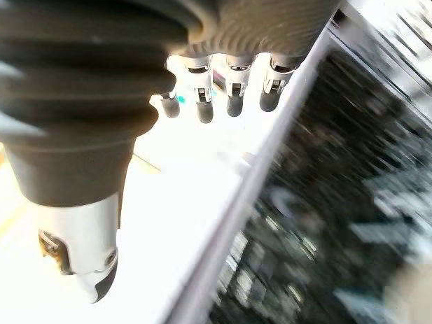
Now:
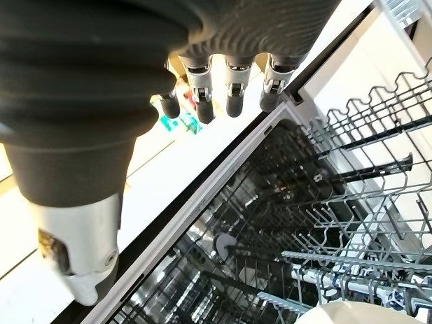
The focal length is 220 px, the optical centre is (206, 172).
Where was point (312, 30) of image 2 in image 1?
on the gripper
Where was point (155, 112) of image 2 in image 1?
on the gripper
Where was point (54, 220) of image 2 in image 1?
on the gripper
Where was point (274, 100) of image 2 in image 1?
on the gripper
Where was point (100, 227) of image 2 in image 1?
on the gripper
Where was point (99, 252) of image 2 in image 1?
on the gripper
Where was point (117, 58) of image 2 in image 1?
on the gripper
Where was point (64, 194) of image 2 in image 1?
on the gripper
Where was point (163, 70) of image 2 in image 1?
on the gripper
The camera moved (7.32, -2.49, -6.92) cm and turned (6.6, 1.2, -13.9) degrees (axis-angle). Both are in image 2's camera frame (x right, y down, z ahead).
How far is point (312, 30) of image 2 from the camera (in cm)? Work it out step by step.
Match in image 1: it moves with the camera, so can't triangulate
Depth by eye ≈ 8.3 cm
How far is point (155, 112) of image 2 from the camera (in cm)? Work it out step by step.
Match in image 1: it moves with the camera, so can't triangulate
Depth by eye ≈ 6.9 cm
